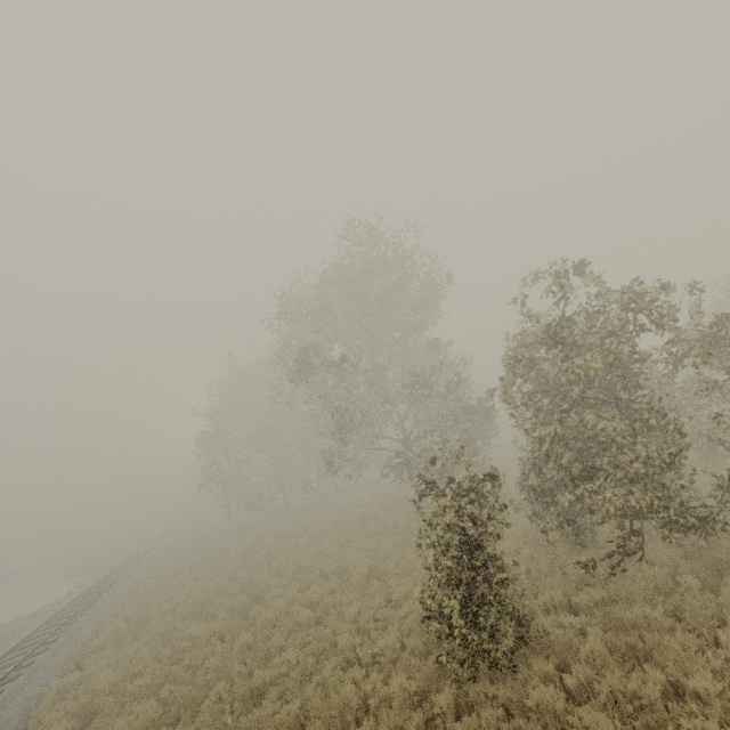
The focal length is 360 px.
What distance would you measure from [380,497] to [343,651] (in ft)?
65.1

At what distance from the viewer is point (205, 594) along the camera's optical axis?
1748 cm

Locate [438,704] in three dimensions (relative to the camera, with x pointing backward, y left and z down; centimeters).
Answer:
(-638, -128, 593)

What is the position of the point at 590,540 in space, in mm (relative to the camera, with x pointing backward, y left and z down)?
(-10680, -6591, 5123)

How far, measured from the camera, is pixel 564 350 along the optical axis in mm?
8070

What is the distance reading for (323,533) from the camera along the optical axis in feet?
70.8

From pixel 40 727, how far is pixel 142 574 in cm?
1984

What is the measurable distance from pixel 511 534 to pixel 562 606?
5321 mm

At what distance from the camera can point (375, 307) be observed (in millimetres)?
20406

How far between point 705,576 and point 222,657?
12160 mm

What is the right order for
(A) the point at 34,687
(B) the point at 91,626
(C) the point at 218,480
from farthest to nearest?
(C) the point at 218,480 → (B) the point at 91,626 → (A) the point at 34,687

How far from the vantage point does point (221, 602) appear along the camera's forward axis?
612 inches

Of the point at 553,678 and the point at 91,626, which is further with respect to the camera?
the point at 91,626

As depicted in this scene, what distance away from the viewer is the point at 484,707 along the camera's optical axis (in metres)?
6.25

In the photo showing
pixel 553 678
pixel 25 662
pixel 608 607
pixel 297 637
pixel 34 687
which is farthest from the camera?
pixel 25 662

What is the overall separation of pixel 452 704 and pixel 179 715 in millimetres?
7205

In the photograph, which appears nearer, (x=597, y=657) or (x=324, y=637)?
(x=597, y=657)

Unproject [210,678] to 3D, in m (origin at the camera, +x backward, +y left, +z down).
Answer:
(-9.34, 3.96, 8.02)

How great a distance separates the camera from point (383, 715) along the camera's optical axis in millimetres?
6793

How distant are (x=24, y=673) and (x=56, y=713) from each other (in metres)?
5.71

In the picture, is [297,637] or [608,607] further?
[297,637]
